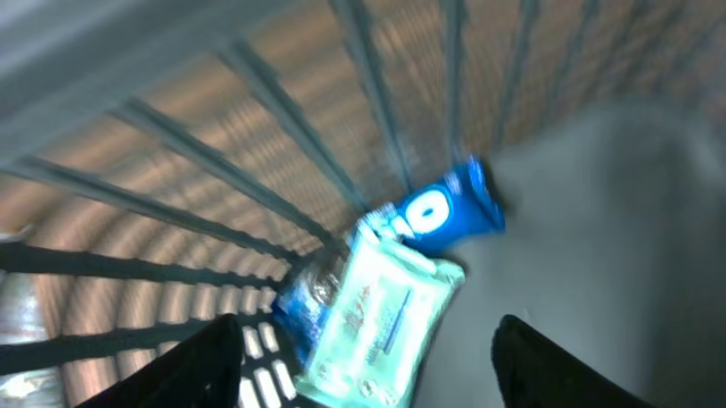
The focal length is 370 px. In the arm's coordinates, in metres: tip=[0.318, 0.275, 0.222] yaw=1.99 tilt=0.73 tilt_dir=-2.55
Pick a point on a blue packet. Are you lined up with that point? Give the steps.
Blue packet: pixel (452, 211)
Spot straight below the gripper: (401, 313)
Gap right in the image ≈ 0.038 m
Gap up in the image ≈ 0.070 m
Image right, in the arm's axes = (cos(yaw), sin(yaw)) = (cos(1.99), sin(1.99)) = (-0.407, 0.913)
Image up, in the arm's axes = (-sin(yaw), cos(yaw)) = (-0.913, -0.407)
Move = gap right · image right + gap up · image up = 0.038 · (-0.407, 0.913) + 0.070 · (-0.913, -0.407) = (-0.079, 0.006) m
Target = tip + move = (0.318, 0.275) + (-0.079, 0.006) = (0.239, 0.281) m
Length of the move = √((-0.079)² + 0.006²) = 0.079 m
Lined up (within 0.02 m)? 0.079 ≥ 0.02, so no
